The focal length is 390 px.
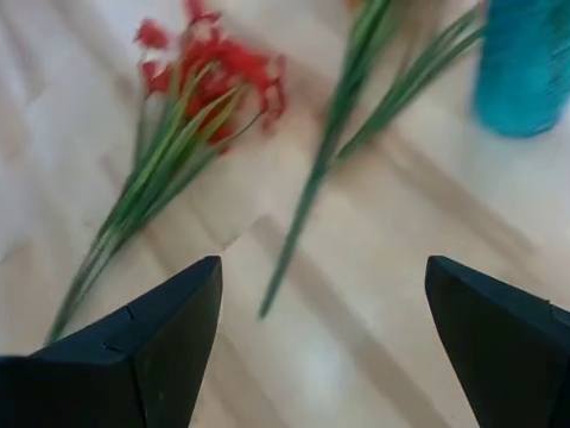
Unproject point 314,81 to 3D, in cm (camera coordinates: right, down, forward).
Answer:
(2.2, -9.9, 28.8)

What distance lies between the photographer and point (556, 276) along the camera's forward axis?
0.643 ft

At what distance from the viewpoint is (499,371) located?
74 mm

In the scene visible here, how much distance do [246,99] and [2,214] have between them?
25.4 cm

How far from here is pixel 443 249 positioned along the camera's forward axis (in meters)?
0.220

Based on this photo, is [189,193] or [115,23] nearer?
[189,193]

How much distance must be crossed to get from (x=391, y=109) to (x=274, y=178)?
3.62 inches

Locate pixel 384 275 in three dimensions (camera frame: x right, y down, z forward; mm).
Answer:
(59, 36, 227)

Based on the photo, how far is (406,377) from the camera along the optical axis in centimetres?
20.6

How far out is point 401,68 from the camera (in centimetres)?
26.3

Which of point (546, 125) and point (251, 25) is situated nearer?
point (546, 125)

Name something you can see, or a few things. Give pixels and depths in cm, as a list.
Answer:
- teal vase (537, 54): 17.2 cm

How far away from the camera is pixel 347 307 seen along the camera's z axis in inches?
9.00

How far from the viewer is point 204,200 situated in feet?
0.946

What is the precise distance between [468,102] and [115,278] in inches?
10.93

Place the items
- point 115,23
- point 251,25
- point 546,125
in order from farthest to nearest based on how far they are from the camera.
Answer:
point 115,23 → point 251,25 → point 546,125

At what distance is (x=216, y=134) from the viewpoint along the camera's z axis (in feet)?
0.958

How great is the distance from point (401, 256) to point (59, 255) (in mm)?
271
